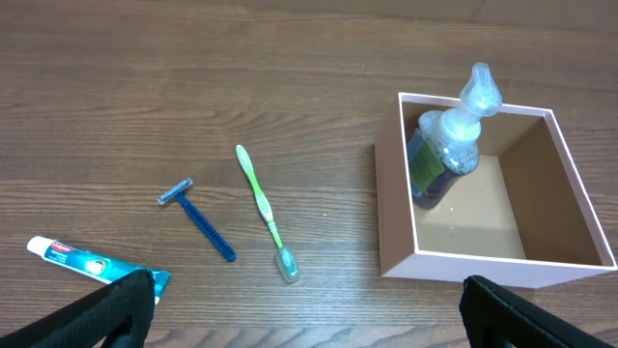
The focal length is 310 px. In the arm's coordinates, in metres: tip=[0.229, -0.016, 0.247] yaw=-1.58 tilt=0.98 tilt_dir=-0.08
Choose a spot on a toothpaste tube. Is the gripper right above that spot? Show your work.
Toothpaste tube: pixel (106, 269)
Spot straight below the gripper: (282, 333)
Gap right in the picture ≈ -0.181 m
Gap up in the picture ≈ 0.055 m
Picture right, in the arm's axes = (cos(yaw), sin(yaw)) = (cos(-1.58), sin(-1.58)) = (-0.009, -1.000)
Picture up, in the arm's axes = (-sin(yaw), cos(yaw)) = (1.000, -0.009)
Move = gap right × picture right + gap up × picture up = -0.181 × (-0.009, -1.000) + 0.055 × (1.000, -0.009) = (0.057, 0.181) m
Target = tip + move = (0.229, -0.016) + (0.057, 0.181) = (0.286, 0.165) m
Distance to move = √(0.057² + 0.181²) = 0.190 m
Lined up (within 0.02 m)? 0.190 ≥ 0.02, so no
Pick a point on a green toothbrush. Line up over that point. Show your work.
Green toothbrush: pixel (286, 261)
Spot straight below the gripper: (282, 333)
Gap right in the picture ≈ 0.000 m
Gap up in the picture ≈ 0.068 m
Picture right, in the arm's axes = (cos(yaw), sin(yaw)) = (cos(-1.58), sin(-1.58)) = (-0.009, -1.000)
Picture up, in the arm's axes = (-sin(yaw), cos(yaw)) = (1.000, -0.009)
Move = gap right × picture right + gap up × picture up = 0.000 × (-0.009, -1.000) + 0.068 × (1.000, -0.009) = (0.068, -0.001) m
Target = tip + move = (0.229, -0.016) + (0.068, -0.001) = (0.297, -0.017) m
Distance to move = √(0.068² + (-0.001)²) = 0.068 m
Lined up before moving (within 0.02 m)? 0.068 ≥ 0.02, so no
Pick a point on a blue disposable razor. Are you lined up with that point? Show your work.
Blue disposable razor: pixel (177, 192)
Spot straight below the gripper: (282, 333)
Gap right in the picture ≈ -0.130 m
Gap up in the picture ≈ 0.146 m
Picture right, in the arm's axes = (cos(yaw), sin(yaw)) = (cos(-1.58), sin(-1.58)) = (-0.009, -1.000)
Picture up, in the arm's axes = (-sin(yaw), cos(yaw)) = (1.000, -0.009)
Move = gap right × picture right + gap up × picture up = -0.130 × (-0.009, -1.000) + 0.146 × (1.000, -0.009) = (0.147, 0.129) m
Target = tip + move = (0.229, -0.016) + (0.147, 0.129) = (0.376, 0.113) m
Distance to move = √(0.147² + 0.129²) = 0.196 m
Lined up (within 0.02 m)? 0.196 ≥ 0.02, so no
